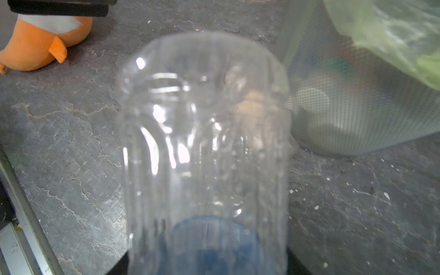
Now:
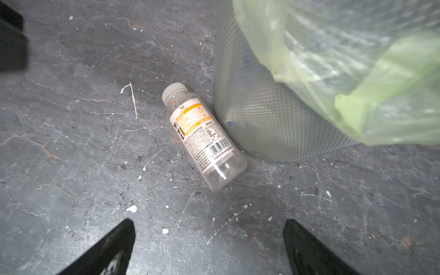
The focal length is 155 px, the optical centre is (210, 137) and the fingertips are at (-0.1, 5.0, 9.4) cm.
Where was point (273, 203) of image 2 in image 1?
[320, 193]
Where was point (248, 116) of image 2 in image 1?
[301, 102]
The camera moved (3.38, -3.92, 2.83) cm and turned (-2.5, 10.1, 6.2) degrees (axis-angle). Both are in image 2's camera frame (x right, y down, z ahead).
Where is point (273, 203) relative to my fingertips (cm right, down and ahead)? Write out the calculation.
In image 1: (320, 193)
Lens distortion: small
Corrected for the turn = (320, 193) rotated by (2.5, -10.1, -6.2) degrees = (286, 171)
Shift in y = 171 − 203 = -32 px
Pixels from centre = 171 − 137 = 34 px
Depth = (focal length × move down − pixels from centre × move ahead) ÷ shift = (155 × (-3.92) − 34 × 2.83) ÷ (-32) = (-607.6 − 96.22) ÷ (-32) = -703.82 ÷ (-32) = 22.0 cm
Right of the camera ≈ 9.0 cm
Down from the camera ≈ 8.8 cm
Offset = (right, down, depth) − fingertips = (9.0, 8.8, 22.0) − (-0.1, 5.0, 9.4) = (9.1, 3.8, 12.6) cm
Between the fingers? no
